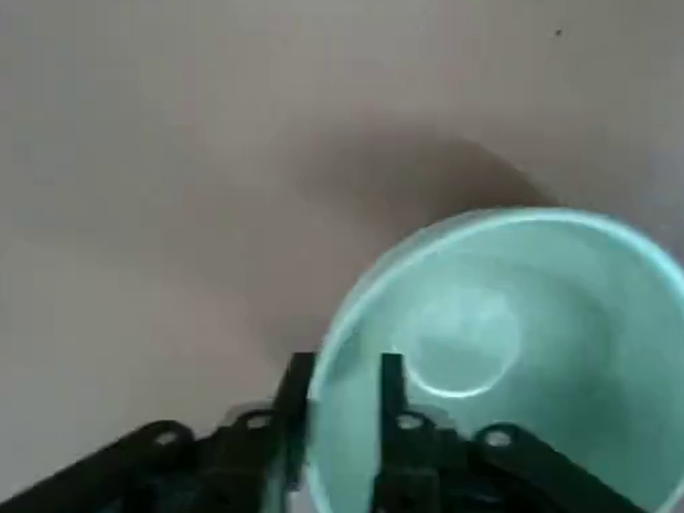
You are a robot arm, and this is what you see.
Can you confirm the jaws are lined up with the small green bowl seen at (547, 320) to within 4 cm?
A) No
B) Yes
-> A) No
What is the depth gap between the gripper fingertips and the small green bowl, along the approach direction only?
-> 2.3 cm.
